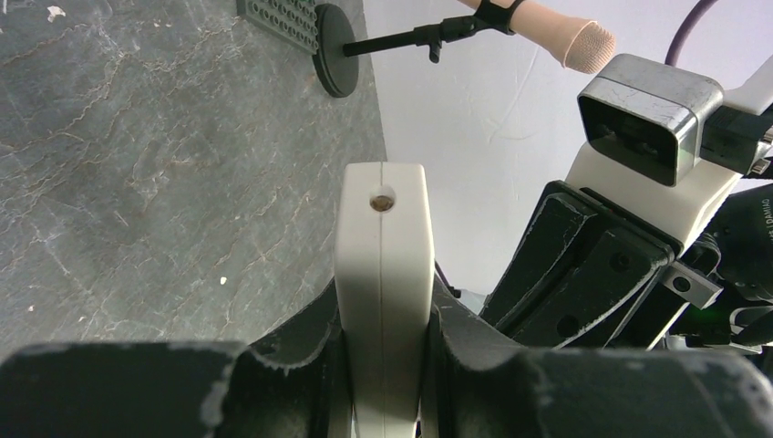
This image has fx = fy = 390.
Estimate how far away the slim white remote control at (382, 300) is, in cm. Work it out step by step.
Real size: about 1.9 cm
Edges: (338, 299), (431, 302)
Size in the image = sqrt((431 - 338)^2 + (302 - 299)^2) = 93 px
Depth = focal length * real size / size in the image = 390 * 1.9 / 93 = 8.0 cm
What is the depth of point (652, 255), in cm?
14.6
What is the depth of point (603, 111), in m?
0.153
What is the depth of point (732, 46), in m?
0.564
